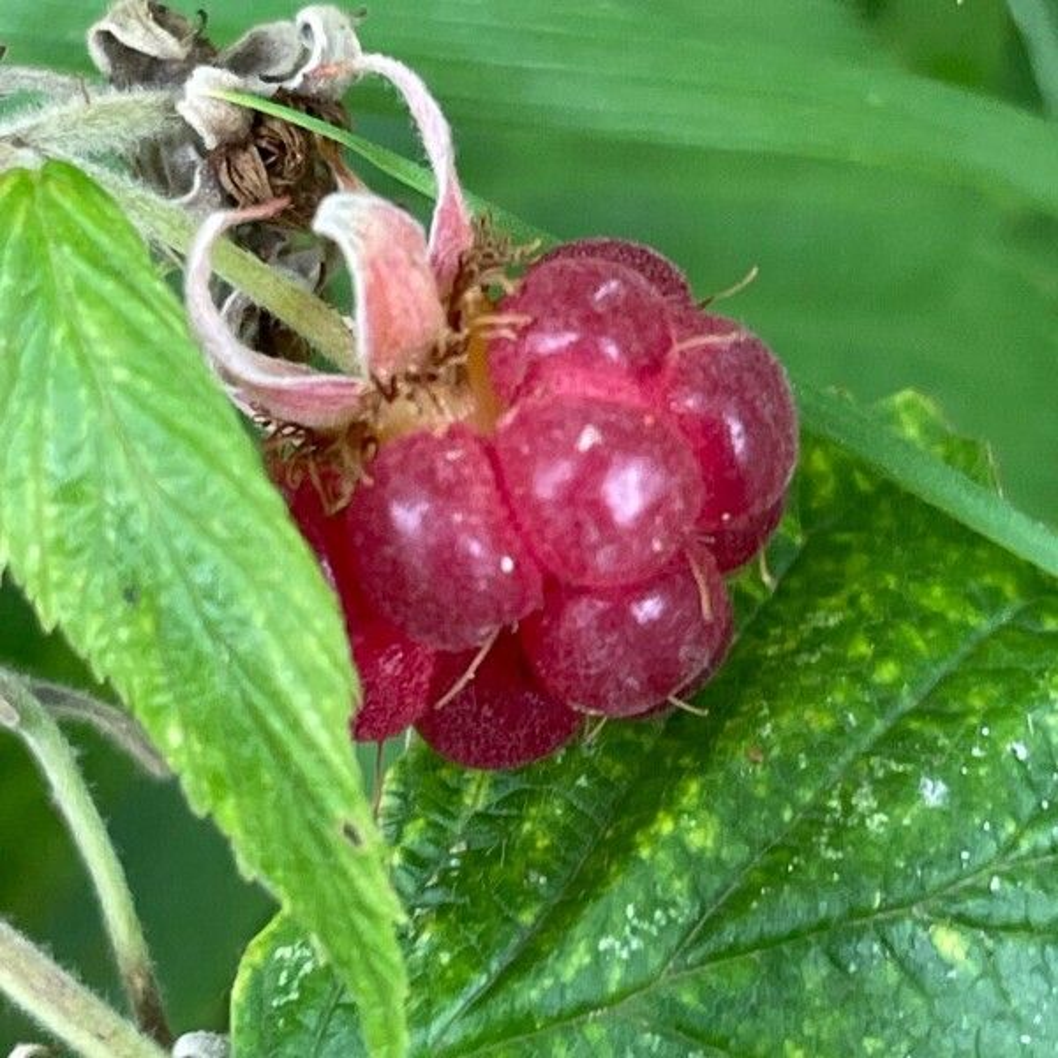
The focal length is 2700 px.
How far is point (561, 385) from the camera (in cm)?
6.2
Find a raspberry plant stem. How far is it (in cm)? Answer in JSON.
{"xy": [235, 268], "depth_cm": 6.4}
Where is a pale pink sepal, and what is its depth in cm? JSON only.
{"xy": [441, 163], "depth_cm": 6.3}
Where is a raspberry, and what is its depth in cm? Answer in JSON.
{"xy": [563, 505], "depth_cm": 6.1}
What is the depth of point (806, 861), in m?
0.073
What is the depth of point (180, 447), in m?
0.058
